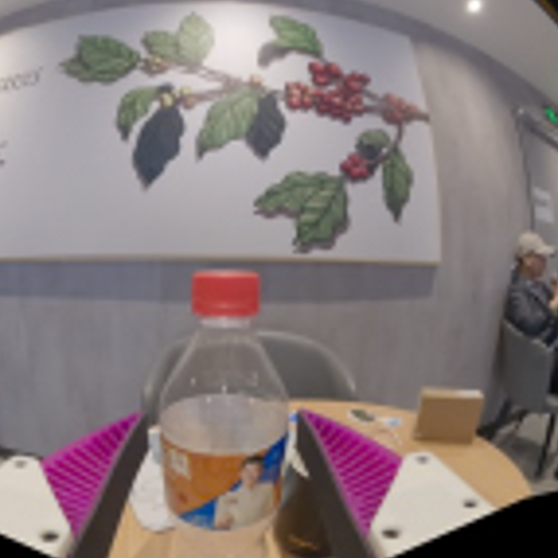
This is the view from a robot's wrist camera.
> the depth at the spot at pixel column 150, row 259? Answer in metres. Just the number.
1.19
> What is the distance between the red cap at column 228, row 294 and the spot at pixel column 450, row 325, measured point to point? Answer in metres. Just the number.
1.65
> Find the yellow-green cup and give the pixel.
no yellow-green cup in view
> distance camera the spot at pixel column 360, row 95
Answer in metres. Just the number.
1.32
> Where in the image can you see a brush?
not found
